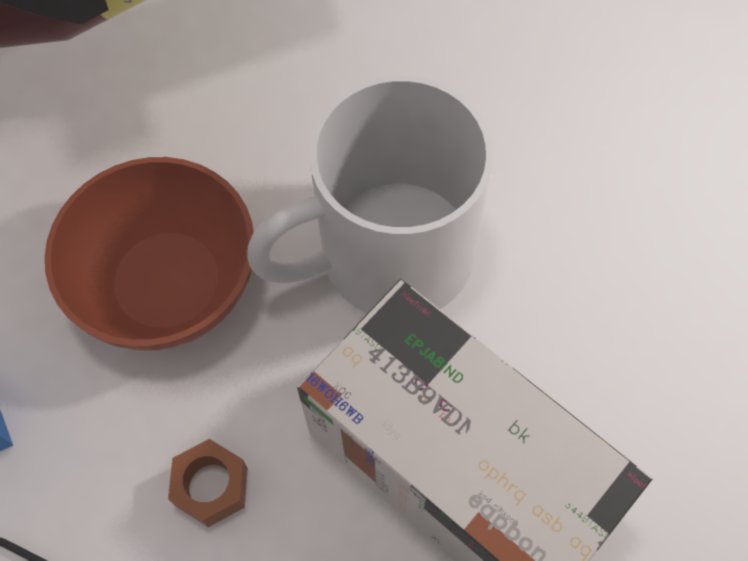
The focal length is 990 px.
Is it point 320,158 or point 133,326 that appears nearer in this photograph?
point 320,158

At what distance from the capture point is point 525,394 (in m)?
0.40

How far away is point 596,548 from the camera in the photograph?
0.37 metres

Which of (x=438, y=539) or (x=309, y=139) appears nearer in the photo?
(x=438, y=539)

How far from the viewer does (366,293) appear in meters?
0.47

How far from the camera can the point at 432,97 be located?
0.44 metres

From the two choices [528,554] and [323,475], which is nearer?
[528,554]

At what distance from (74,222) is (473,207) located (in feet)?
0.65

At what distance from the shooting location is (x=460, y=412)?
396 mm

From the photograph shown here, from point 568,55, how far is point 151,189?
242mm

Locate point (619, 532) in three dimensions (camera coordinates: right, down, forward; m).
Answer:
(0.111, 0.114, 0.448)

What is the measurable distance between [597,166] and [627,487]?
20.1cm

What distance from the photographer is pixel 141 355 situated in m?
0.48

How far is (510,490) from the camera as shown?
38.3cm

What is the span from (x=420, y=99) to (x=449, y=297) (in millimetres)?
101

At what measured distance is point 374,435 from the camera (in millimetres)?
392

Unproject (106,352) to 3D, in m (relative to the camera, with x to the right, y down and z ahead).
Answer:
(-0.132, 0.035, 0.486)

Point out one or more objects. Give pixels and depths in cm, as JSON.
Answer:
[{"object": "bowl", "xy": [150, 253], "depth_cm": 50.3}]
